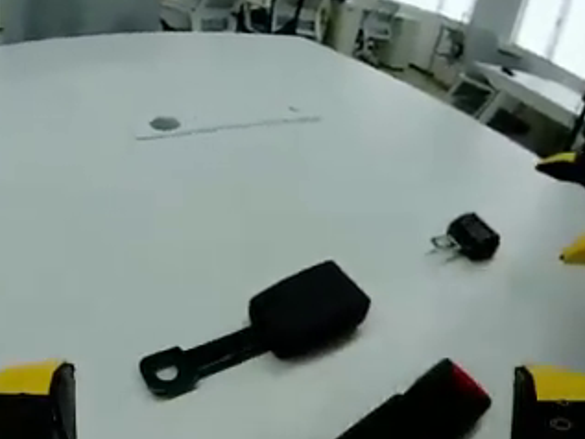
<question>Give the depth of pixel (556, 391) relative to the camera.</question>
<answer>7.7 centimetres.</answer>
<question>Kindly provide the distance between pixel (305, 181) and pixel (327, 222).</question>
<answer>6.9 centimetres.</answer>
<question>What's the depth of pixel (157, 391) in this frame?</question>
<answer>20.4 centimetres.</answer>
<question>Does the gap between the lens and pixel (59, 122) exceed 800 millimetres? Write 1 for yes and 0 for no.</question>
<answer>0</answer>
